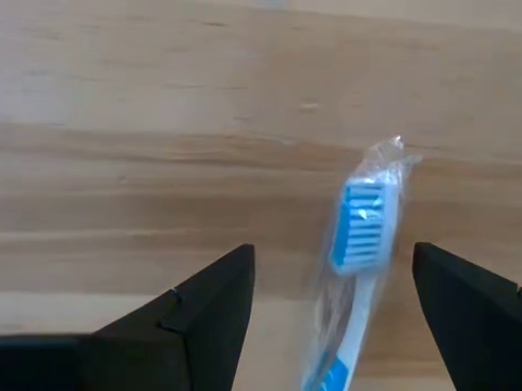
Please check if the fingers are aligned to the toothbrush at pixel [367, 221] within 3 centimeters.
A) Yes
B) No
A
